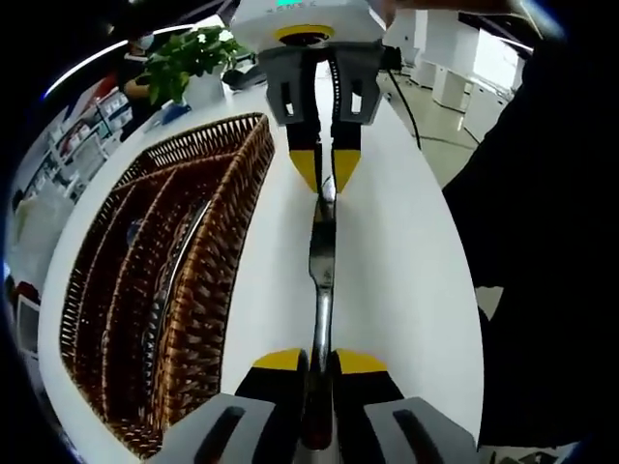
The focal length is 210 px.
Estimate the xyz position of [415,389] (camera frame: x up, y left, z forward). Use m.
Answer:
(-0.090, -0.061, 0.102)

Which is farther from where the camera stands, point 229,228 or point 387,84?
point 387,84

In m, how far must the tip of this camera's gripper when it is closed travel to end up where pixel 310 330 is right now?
0.006

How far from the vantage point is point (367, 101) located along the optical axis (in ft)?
0.359

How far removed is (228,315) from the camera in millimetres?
134

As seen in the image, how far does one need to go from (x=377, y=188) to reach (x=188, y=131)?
0.888ft

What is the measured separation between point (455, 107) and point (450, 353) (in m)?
3.606

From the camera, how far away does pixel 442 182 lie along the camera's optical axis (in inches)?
48.90

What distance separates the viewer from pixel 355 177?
20.0 centimetres

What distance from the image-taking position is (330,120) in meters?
0.278

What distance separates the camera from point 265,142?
0.201 metres

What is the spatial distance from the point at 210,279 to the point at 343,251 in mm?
99

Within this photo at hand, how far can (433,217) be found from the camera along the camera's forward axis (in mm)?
171

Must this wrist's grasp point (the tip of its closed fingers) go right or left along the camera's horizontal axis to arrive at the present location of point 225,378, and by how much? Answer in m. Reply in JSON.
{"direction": "left", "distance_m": 0.064}

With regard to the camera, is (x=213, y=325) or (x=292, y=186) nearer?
(x=213, y=325)

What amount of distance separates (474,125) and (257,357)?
2.799 metres

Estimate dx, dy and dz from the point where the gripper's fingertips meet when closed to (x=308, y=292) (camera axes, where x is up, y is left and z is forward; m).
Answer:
(0.022, 0.007, 0.017)

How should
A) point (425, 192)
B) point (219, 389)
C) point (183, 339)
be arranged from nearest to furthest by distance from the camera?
1. point (183, 339)
2. point (219, 389)
3. point (425, 192)

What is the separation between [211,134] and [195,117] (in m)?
0.332

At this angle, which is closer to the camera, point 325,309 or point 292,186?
point 325,309

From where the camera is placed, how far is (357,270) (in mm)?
149

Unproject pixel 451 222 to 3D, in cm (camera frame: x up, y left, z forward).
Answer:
(2.8, -12.4, 16.8)

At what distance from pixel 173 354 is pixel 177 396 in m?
0.025

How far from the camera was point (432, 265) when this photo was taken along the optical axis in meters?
0.147

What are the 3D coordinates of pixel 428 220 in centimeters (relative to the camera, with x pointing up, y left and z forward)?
(2.8, -9.8, 16.9)

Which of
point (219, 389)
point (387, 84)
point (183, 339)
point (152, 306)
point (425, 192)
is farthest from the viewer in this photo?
point (387, 84)

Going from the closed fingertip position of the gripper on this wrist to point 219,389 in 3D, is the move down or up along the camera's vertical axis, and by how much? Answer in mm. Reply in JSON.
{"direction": "down", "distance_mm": 45}
